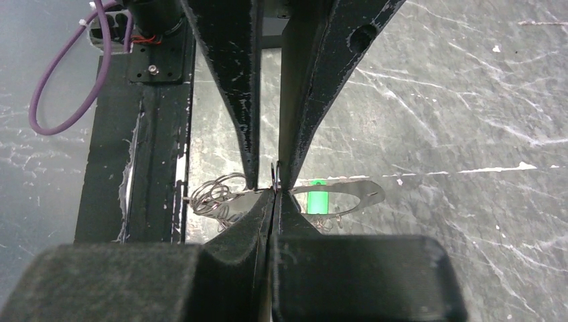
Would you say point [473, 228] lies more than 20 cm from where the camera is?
yes

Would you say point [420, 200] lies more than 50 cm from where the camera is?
no

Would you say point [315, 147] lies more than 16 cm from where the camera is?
yes

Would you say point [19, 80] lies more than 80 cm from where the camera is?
no

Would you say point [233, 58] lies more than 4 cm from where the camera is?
yes

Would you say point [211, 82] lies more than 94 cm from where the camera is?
no

